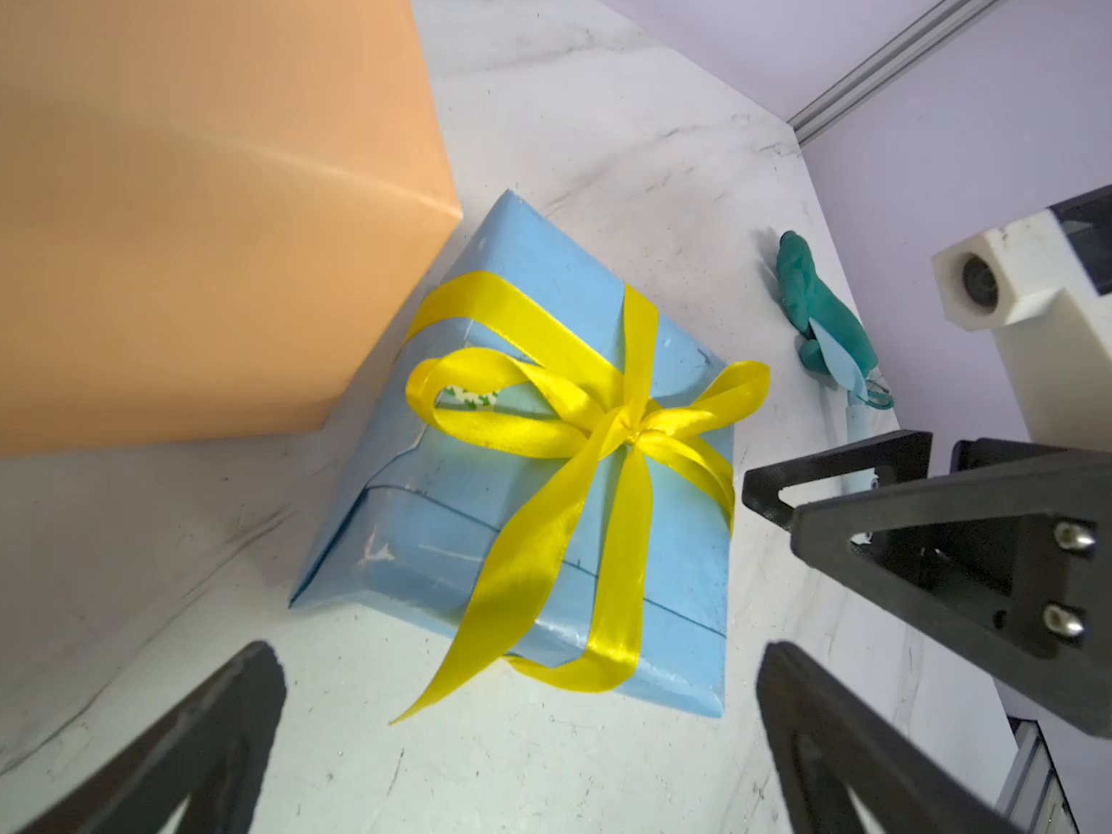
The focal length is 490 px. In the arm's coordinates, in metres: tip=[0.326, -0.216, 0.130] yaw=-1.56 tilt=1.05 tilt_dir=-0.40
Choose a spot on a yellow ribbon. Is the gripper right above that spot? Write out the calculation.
Yellow ribbon: pixel (599, 399)
Spot straight below the gripper: (444, 665)
Error right in the image ≈ 0.046 m
Error up in the image ≈ 0.076 m
Image right, in the arm's axes = (cos(yaw), sin(yaw)) = (cos(-1.56), sin(-1.56)) = (0.011, -1.000)
Image up, in the arm's axes = (-sin(yaw), cos(yaw)) = (1.000, 0.011)
Move = error right × image right + error up × image up = 0.046 × (0.011, -1.000) + 0.076 × (1.000, 0.011) = (0.077, -0.045) m
Target = tip + move = (0.326, -0.216) + (0.077, -0.045) = (0.403, -0.261) m
Length of the move = √(0.077² + (-0.045)²) = 0.089 m
Lined up (within 0.02 m)? 0.089 ≥ 0.02, so no
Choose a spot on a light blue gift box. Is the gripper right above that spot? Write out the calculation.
Light blue gift box: pixel (431, 495)
Spot straight below the gripper: (444, 665)
Error right in the image ≈ -0.012 m
Error up in the image ≈ 0.037 m
Image right, in the arm's axes = (cos(yaw), sin(yaw)) = (cos(-1.56), sin(-1.56)) = (0.011, -1.000)
Image up, in the arm's axes = (-sin(yaw), cos(yaw)) = (1.000, 0.011)
Move = error right × image right + error up × image up = -0.012 × (0.011, -1.000) + 0.037 × (1.000, 0.011) = (0.037, 0.012) m
Target = tip + move = (0.326, -0.216) + (0.037, 0.012) = (0.363, -0.204) m
Length of the move = √(0.037² + 0.012²) = 0.039 m
Lined up (within 0.02 m)? 0.039 ≥ 0.02, so no
